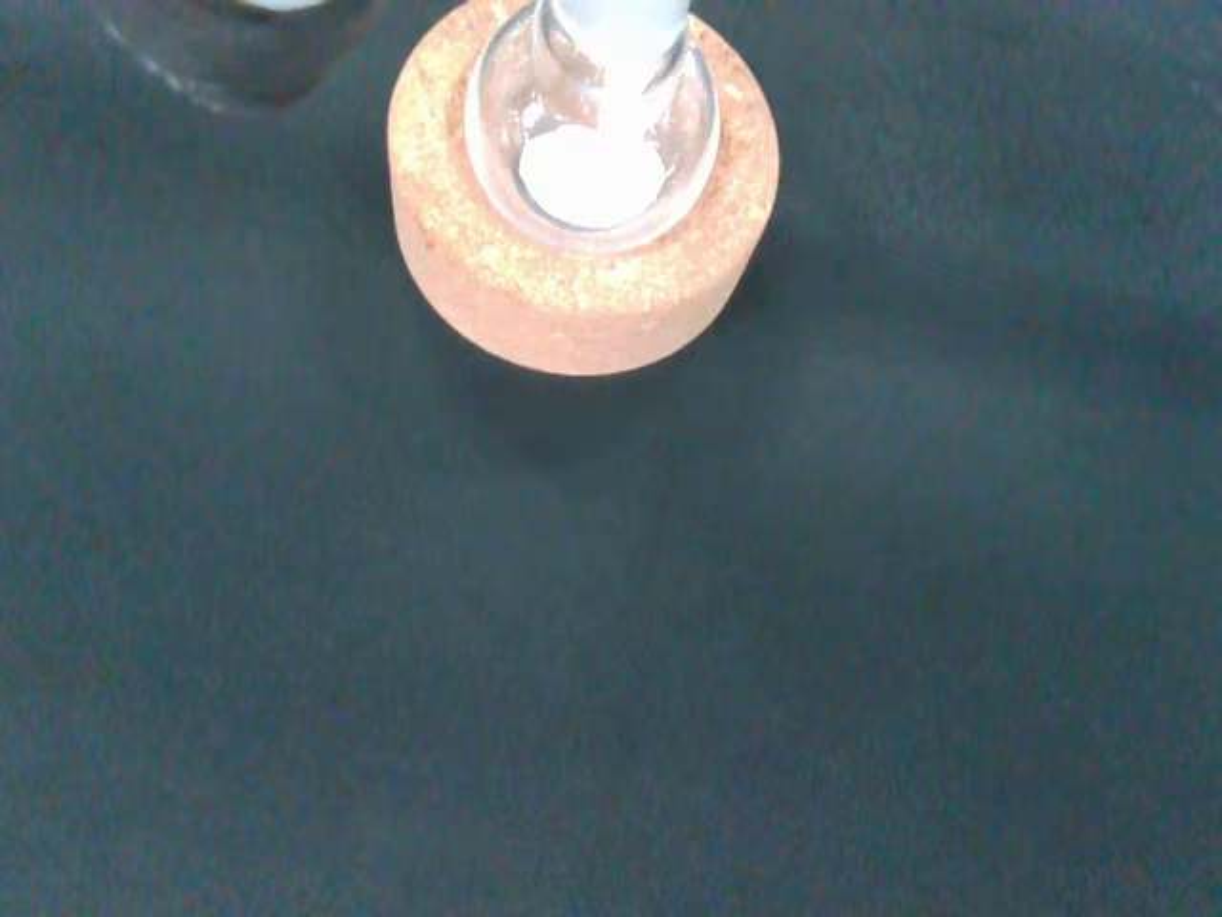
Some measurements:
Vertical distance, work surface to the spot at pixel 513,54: 4.7 centimeters
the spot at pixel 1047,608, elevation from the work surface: 0.0 centimeters
